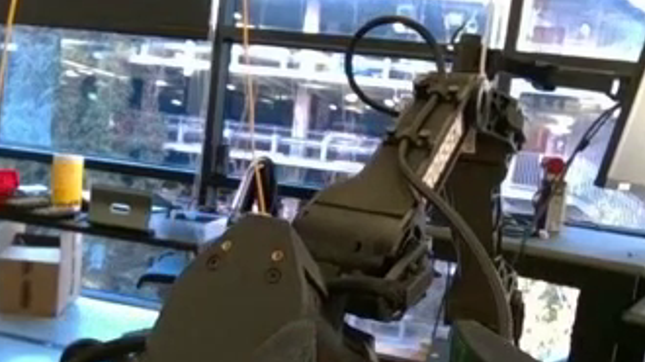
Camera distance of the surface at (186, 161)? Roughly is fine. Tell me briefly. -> Its depth is about 3.2 metres.
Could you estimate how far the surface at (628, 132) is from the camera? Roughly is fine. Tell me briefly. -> Looks like 1.0 metres.
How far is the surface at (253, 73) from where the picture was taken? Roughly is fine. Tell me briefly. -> Depth: 3.1 metres.
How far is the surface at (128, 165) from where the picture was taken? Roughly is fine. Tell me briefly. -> The camera is 3.2 metres from the surface at (128, 165).
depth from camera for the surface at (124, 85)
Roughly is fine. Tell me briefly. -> It's roughly 3.2 metres from the lens.
